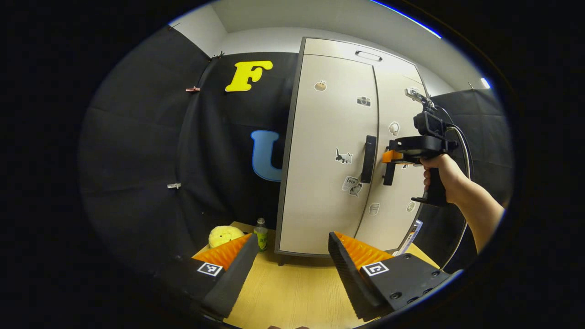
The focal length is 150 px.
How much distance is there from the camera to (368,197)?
1.305 ft

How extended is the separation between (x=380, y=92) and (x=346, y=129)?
20.9 centimetres

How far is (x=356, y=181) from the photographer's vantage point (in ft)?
1.309

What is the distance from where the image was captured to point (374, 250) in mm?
91

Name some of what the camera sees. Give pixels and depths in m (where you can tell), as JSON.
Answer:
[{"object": "small bottle", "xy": [261, 234], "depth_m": 0.563}, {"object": "yellow plush toy", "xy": [222, 235], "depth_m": 0.534}, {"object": "shoe cabinet", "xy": [338, 45]}, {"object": "desk", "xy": [292, 292]}]

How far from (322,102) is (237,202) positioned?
0.806 meters

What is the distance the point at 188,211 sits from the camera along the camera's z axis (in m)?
0.811

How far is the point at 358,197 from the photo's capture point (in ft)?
1.326

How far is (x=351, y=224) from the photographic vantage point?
0.418 meters

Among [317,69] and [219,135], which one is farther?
[219,135]

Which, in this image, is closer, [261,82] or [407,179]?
[407,179]

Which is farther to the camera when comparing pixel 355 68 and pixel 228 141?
pixel 228 141

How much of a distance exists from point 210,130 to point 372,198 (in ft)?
2.980

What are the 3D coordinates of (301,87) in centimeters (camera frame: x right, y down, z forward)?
(3.1, -27.5, 38.9)

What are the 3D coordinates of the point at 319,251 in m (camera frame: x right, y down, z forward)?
(0.102, 0.352, 0.446)

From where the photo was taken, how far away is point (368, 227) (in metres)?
0.407

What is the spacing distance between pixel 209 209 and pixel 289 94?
1010mm

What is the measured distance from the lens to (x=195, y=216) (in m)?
0.856
